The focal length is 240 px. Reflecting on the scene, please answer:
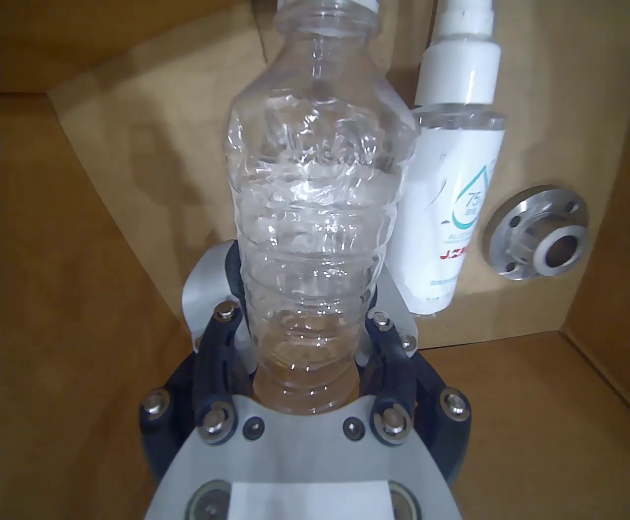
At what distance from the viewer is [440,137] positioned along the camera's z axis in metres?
0.093

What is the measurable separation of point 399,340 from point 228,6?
6.02 inches

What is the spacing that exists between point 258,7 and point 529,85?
0.130m

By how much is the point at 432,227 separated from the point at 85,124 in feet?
0.621

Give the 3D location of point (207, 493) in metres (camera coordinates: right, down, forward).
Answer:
(-0.022, 0.052, 0.049)

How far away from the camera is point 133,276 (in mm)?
157

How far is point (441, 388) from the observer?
0.073 metres

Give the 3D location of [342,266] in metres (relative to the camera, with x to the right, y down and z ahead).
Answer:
(0.013, 0.002, 0.083)

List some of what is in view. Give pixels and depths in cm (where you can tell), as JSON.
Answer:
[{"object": "clear plastic bottle", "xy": [315, 197]}, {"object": "white spray bottle", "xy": [456, 197], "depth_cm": 10.0}, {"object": "round metal flange", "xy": [539, 239], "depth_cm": 11.8}]

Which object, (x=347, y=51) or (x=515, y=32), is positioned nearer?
(x=347, y=51)

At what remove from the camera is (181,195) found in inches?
5.38

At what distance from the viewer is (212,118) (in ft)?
0.378

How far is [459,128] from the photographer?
89 millimetres

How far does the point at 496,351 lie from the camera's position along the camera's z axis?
16.9 cm

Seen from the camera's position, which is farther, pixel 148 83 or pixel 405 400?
pixel 148 83

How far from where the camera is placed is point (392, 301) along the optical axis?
100 millimetres

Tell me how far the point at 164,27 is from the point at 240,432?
15.7cm
